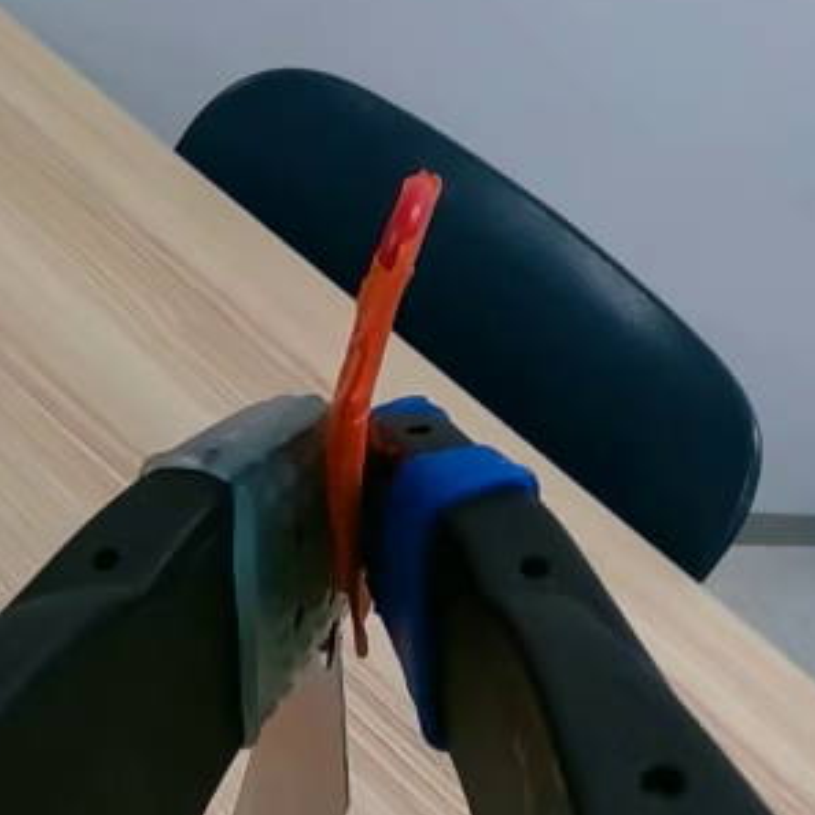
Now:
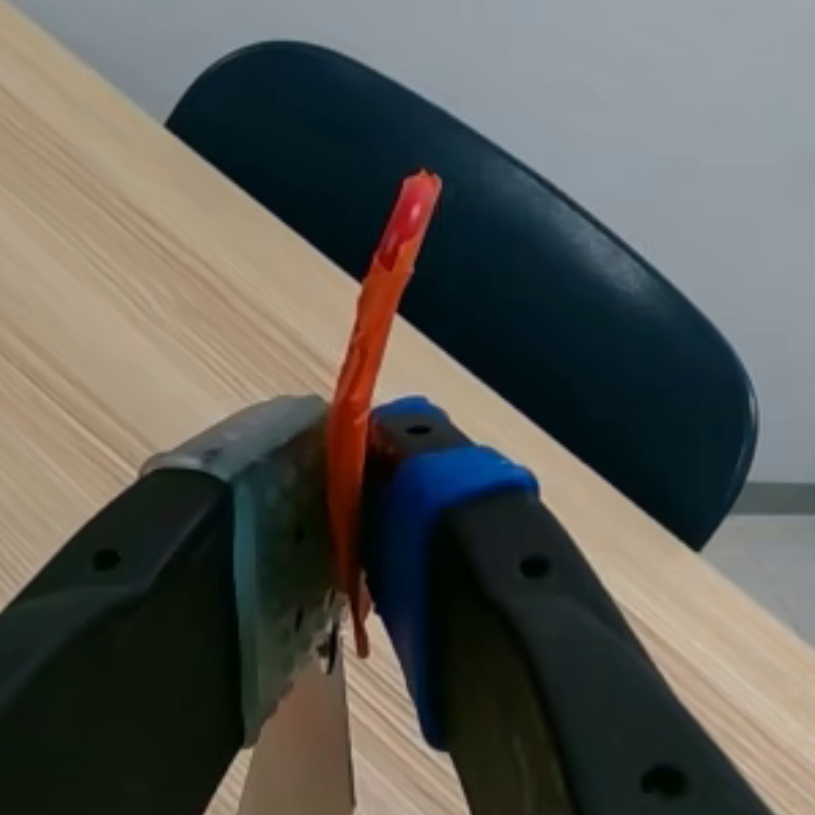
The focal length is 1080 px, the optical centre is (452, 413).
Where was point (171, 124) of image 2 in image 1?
[180, 149]
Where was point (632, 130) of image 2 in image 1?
[635, 161]
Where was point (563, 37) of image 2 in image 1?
[569, 68]
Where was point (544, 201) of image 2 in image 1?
[549, 231]
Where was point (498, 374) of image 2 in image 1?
[501, 401]
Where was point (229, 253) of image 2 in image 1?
[236, 278]
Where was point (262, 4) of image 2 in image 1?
[271, 32]
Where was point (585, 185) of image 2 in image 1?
[588, 215]
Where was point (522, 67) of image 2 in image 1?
[528, 98]
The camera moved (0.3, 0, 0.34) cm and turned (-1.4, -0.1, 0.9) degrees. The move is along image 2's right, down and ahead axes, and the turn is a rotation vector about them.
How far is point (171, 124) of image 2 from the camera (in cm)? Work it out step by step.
Match in image 1: (180, 149)
Lens distortion: small
With the camera's turn undone = (180, 149) rotated by (1.4, 0.1, -0.9) degrees = (176, 125)
Disparity in x = 176 − 171 = 5 px, too small to triangulate
Depth by eye ≈ 70.4 cm
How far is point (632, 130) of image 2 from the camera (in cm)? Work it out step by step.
Match in image 1: (635, 161)
Lens distortion: small
With the camera's turn undone = (635, 161) rotated by (1.4, 0.1, -0.9) degrees = (634, 130)
Disparity in x = 634 − 632 = 2 px, too small to triangulate
Depth by eye ≈ 117.5 cm
